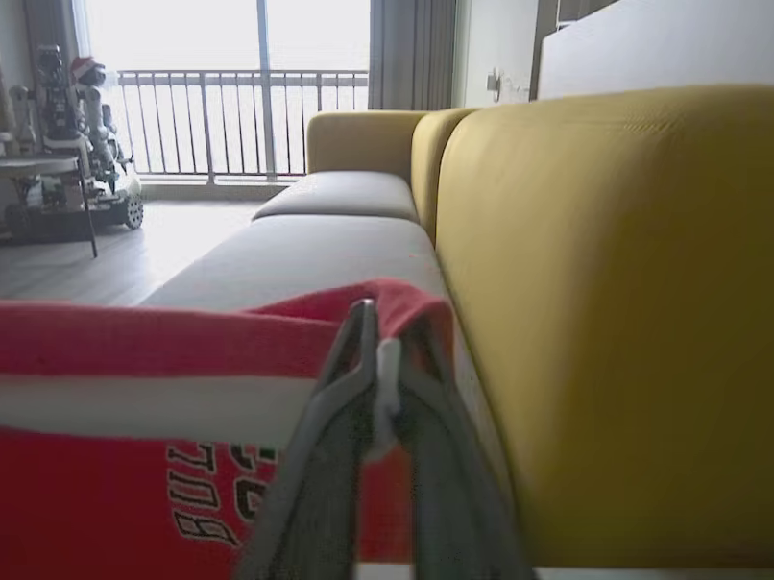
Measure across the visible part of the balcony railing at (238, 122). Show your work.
Actual size ≈ 75.2 cm
Endpoints: (238, 71), (238, 179)
Size in pixels = 179 - 71 = 108 px
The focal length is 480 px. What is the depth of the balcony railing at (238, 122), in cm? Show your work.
Depth = focal length × actual size / size in pixels = 480 × 75.2 / 108 = 334.2 cm
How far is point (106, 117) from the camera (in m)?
2.57
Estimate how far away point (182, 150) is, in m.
3.45
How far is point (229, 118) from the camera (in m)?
3.39
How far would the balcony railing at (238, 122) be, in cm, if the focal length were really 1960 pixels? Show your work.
Depth = focal length × actual size / size in pixels = 1960 × 75.2 / 108 = 1364.7 cm
